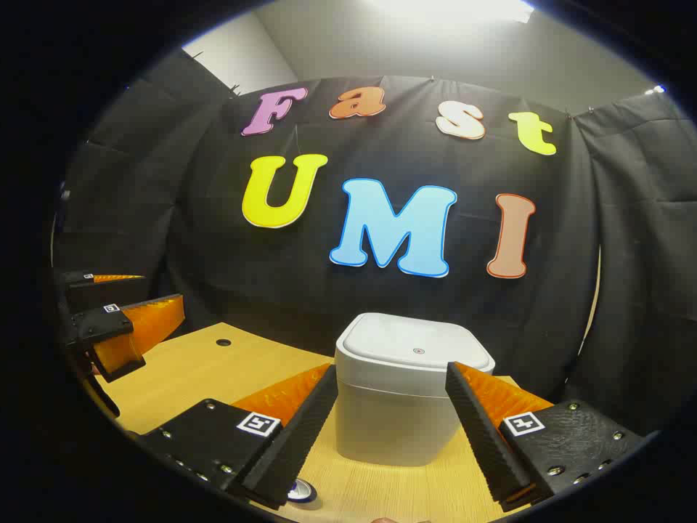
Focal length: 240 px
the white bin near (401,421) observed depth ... 0.223 m
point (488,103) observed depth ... 0.586 m
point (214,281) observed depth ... 0.818 m
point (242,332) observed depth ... 0.819 m
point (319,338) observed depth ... 0.734 m
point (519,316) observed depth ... 0.591 m
